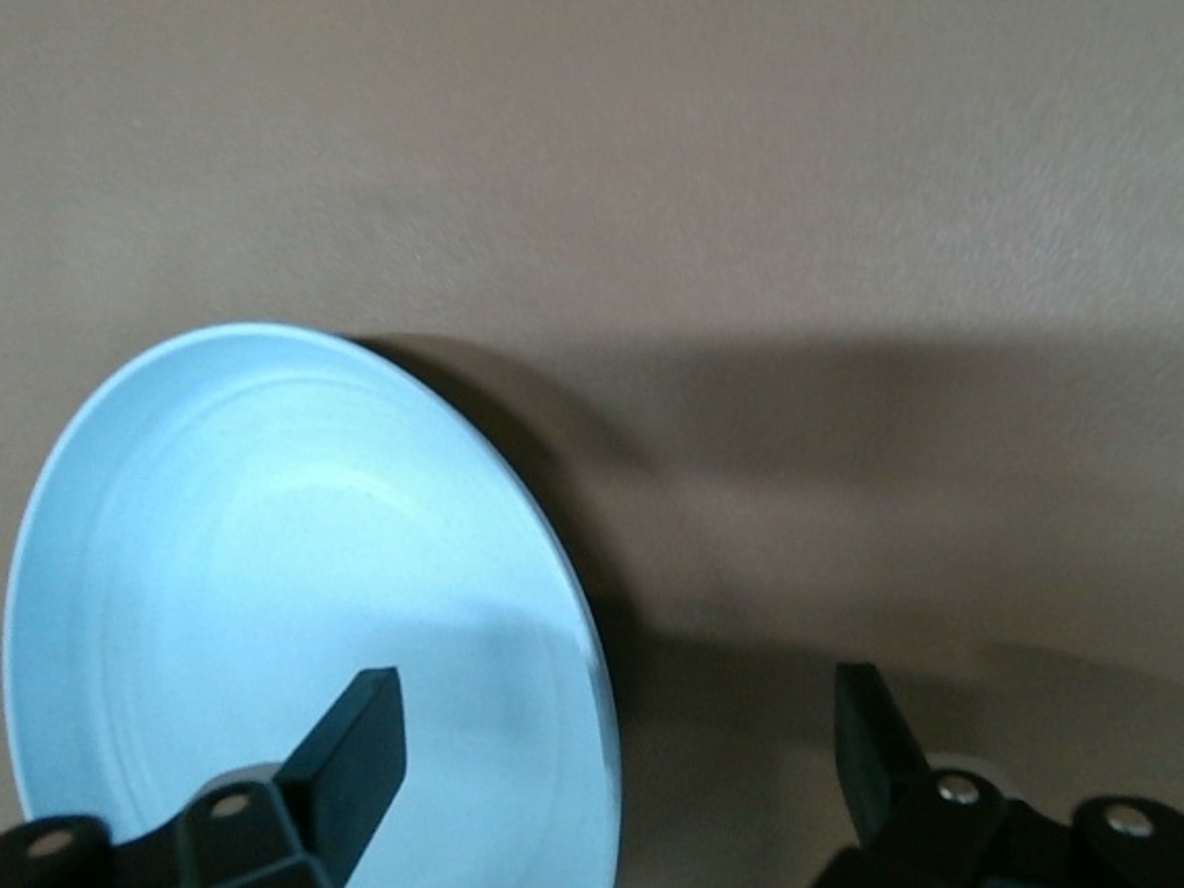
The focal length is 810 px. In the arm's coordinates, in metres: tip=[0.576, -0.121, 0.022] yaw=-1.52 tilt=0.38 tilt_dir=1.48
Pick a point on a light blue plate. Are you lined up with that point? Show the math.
Light blue plate: at (265, 520)
Spot straight below the gripper: (670, 637)
Offset right in the picture ≈ -0.118 m
Offset up in the picture ≈ 0.022 m
Picture right, in the arm's axes = (cos(yaw), sin(yaw)) = (cos(-1.52), sin(-1.52)) = (0.051, -0.999)
Picture up, in the arm's axes = (-sin(yaw), cos(yaw)) = (0.999, 0.051)
Move = offset right × picture right + offset up × picture up = -0.118 × (0.051, -0.999) + 0.022 × (0.999, 0.051) = (0.016, 0.119) m
Target = tip + move = (0.576, -0.121) + (0.016, 0.119) = (0.592, -0.002) m
Distance to move = √(0.016² + 0.119²) = 0.120 m
Lined up (within 0.02 m)? 0.120 ≥ 0.02, so no
